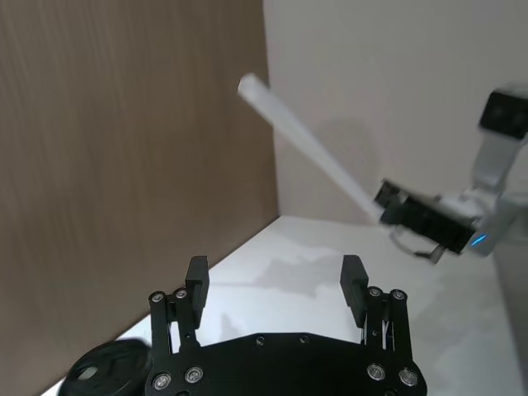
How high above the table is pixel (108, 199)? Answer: 7.8 inches.
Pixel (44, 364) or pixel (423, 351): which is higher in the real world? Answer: Pixel (44, 364).
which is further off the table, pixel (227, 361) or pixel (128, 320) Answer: Pixel (227, 361).
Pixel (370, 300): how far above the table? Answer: 10.1 inches.
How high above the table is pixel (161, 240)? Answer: 4.0 inches.
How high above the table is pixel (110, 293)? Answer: 2.5 inches.
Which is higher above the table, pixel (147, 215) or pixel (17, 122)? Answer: Pixel (17, 122).
